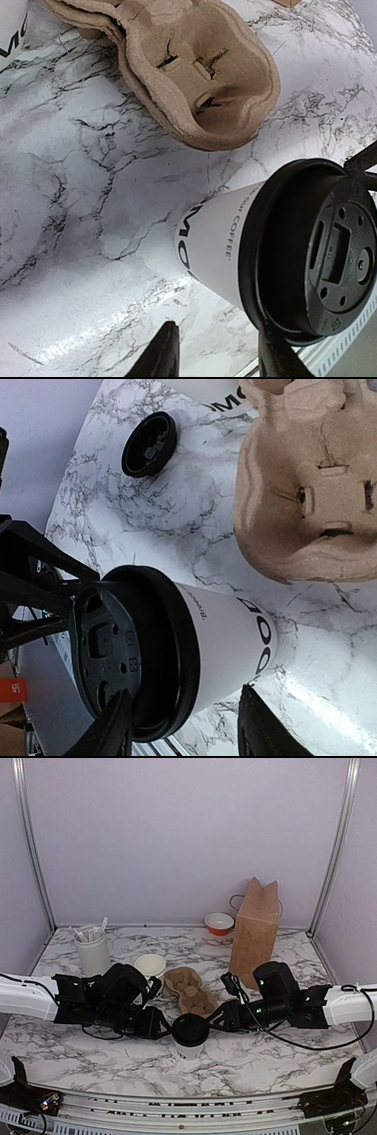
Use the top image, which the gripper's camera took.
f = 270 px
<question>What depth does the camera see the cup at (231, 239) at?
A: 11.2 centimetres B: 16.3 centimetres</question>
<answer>A</answer>
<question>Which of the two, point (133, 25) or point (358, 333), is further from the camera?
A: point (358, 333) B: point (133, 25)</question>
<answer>A</answer>
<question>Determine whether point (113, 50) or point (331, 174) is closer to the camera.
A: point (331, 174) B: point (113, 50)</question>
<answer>A</answer>
